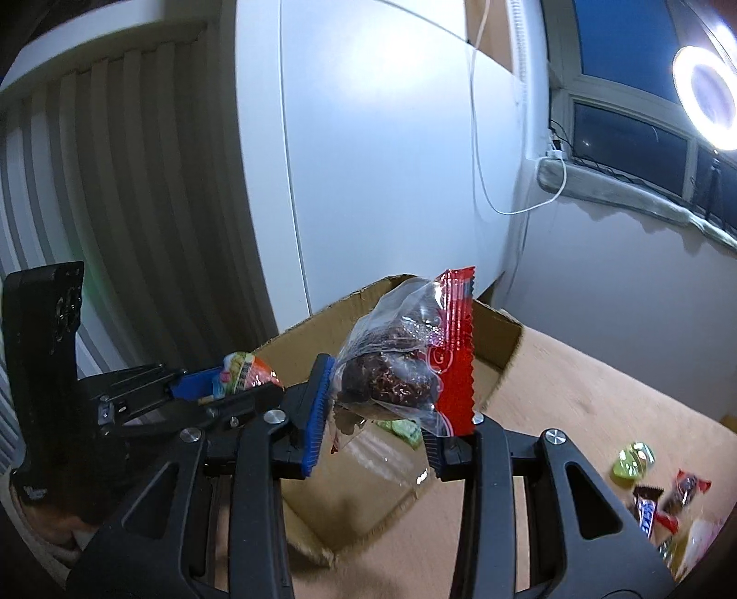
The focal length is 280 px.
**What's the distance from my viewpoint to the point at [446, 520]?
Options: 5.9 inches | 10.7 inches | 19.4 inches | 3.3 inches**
5.9 inches

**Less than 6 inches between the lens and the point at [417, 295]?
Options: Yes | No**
Yes

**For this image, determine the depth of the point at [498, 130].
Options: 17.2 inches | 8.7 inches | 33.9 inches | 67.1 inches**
17.2 inches

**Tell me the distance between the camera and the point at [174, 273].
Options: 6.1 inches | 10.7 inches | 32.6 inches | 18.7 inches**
10.7 inches

